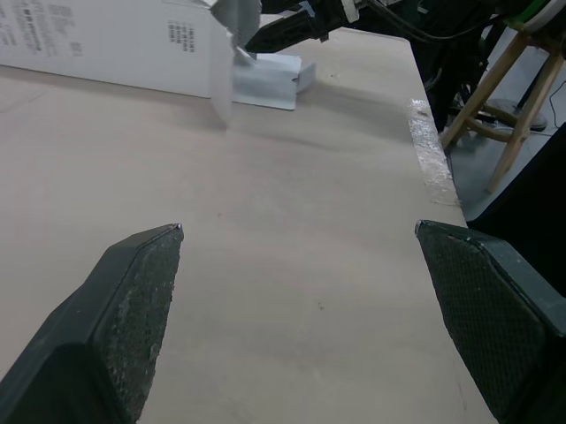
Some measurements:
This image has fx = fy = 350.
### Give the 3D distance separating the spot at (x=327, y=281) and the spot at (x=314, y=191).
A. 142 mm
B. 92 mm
B

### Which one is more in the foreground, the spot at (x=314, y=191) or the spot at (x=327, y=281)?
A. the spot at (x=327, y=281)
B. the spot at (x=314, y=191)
A

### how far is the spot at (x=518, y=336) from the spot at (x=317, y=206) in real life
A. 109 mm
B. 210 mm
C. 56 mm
B

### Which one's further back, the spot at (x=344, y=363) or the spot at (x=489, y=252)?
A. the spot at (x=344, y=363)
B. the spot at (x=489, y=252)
A

